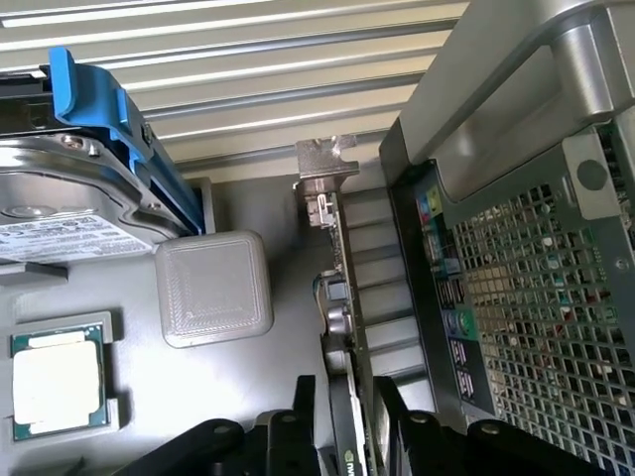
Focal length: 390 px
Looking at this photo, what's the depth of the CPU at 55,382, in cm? 20.7 centimetres.
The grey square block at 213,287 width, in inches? 1.1 inches.
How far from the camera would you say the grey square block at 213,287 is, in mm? 102 millimetres.
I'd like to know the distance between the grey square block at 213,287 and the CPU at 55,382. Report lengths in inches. 6.6 inches.
